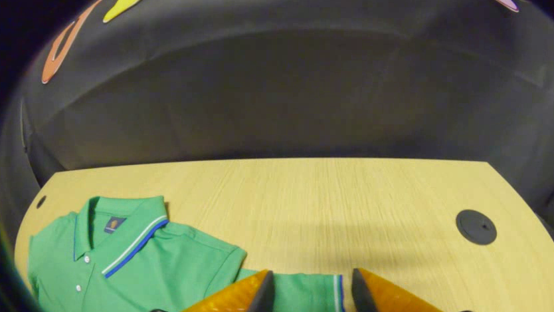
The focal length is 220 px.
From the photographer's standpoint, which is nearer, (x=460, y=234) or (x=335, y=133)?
(x=460, y=234)

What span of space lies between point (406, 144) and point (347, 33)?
179 millimetres

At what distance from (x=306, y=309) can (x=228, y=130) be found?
9.46 inches

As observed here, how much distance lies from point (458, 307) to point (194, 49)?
376 millimetres

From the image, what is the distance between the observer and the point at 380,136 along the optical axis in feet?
0.82

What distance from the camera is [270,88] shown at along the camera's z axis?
23.5cm

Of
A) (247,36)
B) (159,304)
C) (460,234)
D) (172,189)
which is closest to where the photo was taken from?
(159,304)

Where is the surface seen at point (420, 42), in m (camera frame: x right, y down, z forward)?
(0.153, -0.161, 0.171)

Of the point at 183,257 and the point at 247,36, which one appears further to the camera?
the point at 247,36

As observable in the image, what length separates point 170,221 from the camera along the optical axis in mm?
190

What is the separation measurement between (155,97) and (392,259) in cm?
34.0

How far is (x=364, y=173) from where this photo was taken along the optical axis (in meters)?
0.23

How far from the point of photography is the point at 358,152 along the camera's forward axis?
270mm

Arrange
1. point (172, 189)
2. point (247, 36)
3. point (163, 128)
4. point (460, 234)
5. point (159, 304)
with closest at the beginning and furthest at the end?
point (159, 304)
point (460, 234)
point (247, 36)
point (172, 189)
point (163, 128)

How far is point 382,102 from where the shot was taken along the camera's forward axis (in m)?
0.23

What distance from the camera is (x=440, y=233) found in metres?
0.13

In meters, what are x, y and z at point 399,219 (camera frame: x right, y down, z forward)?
(0.108, 0.061, 0.159)

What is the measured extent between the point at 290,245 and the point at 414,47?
0.27m

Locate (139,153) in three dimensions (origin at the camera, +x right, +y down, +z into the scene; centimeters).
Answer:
(-23.6, -1.6, 31.1)

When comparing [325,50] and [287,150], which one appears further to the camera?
[287,150]

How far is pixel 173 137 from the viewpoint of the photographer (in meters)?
0.29

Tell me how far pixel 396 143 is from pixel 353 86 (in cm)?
10.7

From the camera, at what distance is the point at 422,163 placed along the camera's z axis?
0.759 ft
